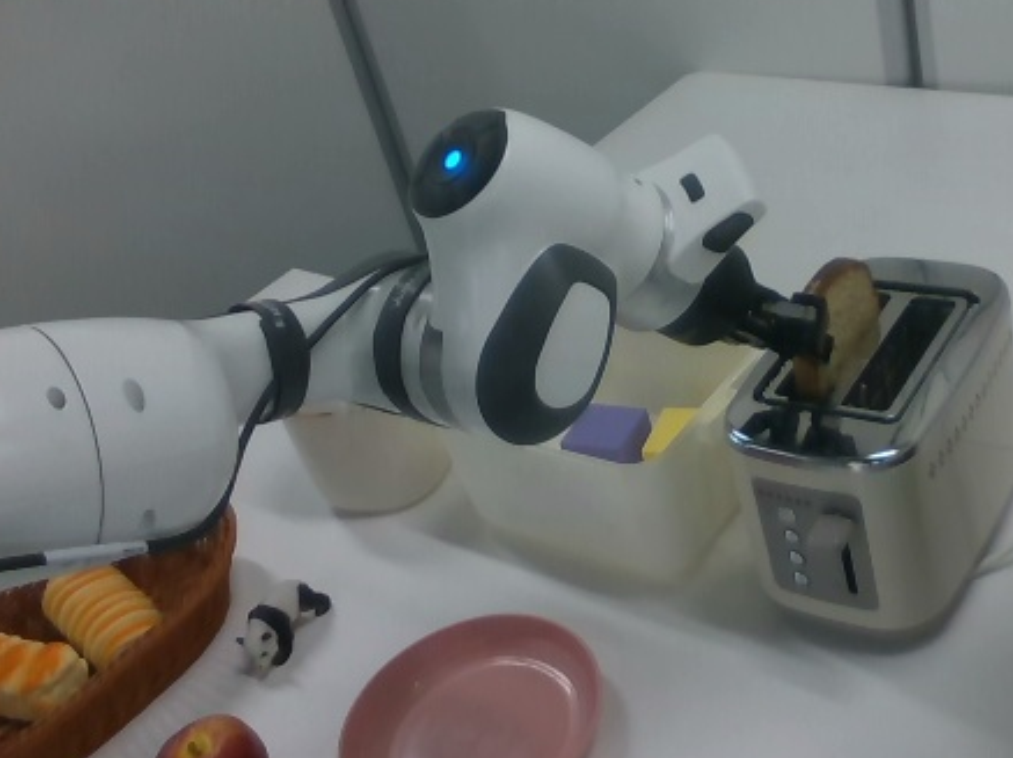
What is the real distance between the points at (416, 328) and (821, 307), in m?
0.276
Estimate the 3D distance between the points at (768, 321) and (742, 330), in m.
0.023
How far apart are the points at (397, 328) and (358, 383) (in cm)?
5.1
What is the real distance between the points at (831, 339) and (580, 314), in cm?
28.4
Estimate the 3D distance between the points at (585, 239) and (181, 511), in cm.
27.0
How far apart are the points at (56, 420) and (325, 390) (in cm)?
24.0
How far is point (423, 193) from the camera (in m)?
0.758
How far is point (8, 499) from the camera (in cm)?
55.8
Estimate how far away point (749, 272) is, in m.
0.903
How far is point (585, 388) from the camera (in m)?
0.778
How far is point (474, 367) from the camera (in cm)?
74.9
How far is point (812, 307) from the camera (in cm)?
90.9
